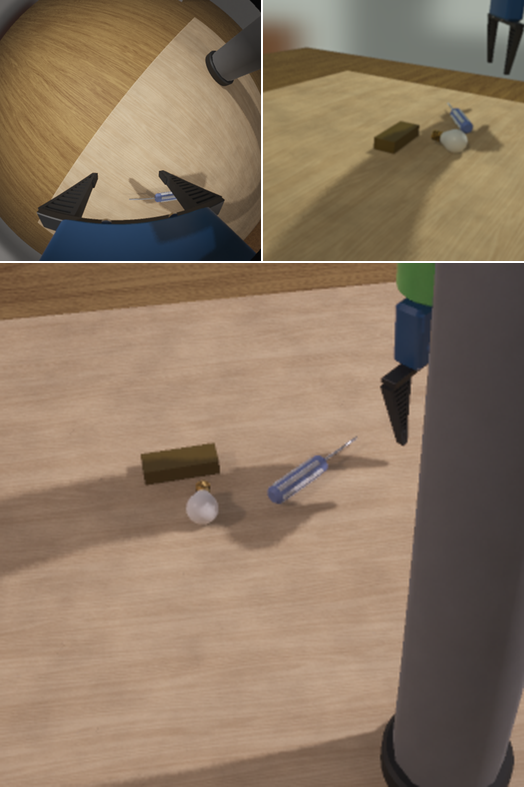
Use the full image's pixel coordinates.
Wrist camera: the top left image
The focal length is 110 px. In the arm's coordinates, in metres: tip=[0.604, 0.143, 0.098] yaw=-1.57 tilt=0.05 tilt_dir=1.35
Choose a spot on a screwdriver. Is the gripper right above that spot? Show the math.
Screwdriver: pixel (160, 197)
Where the gripper would land: (127, 158)
Error right in the picture: about 0.060 m
Error up in the picture: about -0.074 m
Picture right, in the arm's axes = (cos(yaw), sin(yaw)) = (cos(-1.57), sin(-1.57)) = (0.001, -1.000)
Picture up, in the arm's axes = (-sin(yaw), cos(yaw)) = (1.000, 0.001)
Move = error right * picture right + error up * picture up = 0.060 * (0.001, -1.000) + (-0.074) * (1.000, 0.001) = (-0.074, -0.060) m
Goal = tip + move = (0.604, 0.143) + (-0.074, -0.060) = (0.530, 0.083) m
Length of the move = sqrt((-0.074)^2 + (-0.060)^2) = 0.095 m
Lined up (within 0.02 m)? 0.095 >= 0.02, so no
